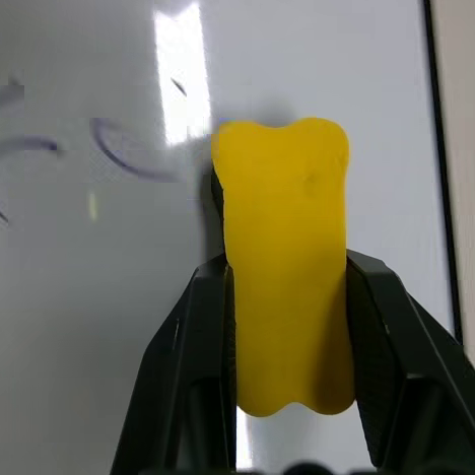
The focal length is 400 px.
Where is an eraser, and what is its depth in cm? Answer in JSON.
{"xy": [282, 262], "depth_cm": 8.8}
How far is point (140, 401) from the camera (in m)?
0.060
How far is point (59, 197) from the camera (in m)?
0.101
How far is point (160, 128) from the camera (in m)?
0.108
